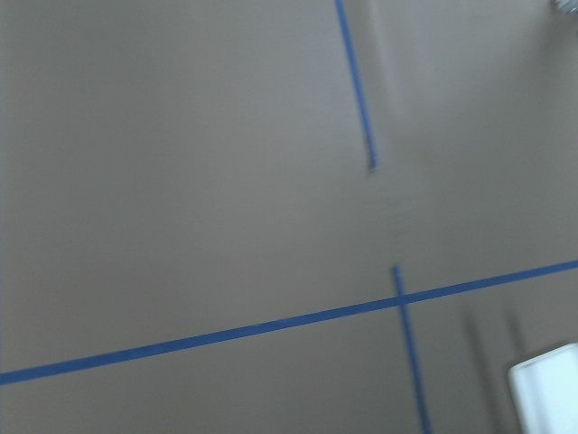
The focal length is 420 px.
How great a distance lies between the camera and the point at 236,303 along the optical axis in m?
0.429

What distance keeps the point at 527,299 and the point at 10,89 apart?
62.9 cm

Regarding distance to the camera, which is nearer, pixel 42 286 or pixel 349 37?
pixel 42 286

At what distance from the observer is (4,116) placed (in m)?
0.415

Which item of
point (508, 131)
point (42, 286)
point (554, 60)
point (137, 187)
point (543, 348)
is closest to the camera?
point (42, 286)

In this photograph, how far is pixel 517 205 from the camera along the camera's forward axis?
549mm

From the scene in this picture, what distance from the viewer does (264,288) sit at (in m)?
0.440

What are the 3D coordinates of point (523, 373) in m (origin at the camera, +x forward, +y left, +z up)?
(0.492, -0.275, -0.181)

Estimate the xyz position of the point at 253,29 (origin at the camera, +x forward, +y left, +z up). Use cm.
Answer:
(51.0, 4.4, 23.1)

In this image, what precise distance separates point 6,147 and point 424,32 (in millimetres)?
526

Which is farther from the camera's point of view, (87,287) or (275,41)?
(275,41)

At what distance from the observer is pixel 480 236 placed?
523 mm

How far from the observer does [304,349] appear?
436 millimetres

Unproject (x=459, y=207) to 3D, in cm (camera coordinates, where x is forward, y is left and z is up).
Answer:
(52.5, -21.2, 1.5)

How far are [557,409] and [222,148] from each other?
0.495m

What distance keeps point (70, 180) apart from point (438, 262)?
413mm

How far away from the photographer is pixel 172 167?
0.445 meters

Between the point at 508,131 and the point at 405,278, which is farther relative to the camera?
the point at 508,131

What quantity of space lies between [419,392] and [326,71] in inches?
15.32

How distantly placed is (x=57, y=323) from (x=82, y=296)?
0.102ft

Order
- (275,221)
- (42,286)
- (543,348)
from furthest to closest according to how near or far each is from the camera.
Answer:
(543,348) > (275,221) > (42,286)

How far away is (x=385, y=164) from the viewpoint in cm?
51.3

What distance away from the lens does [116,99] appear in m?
0.447
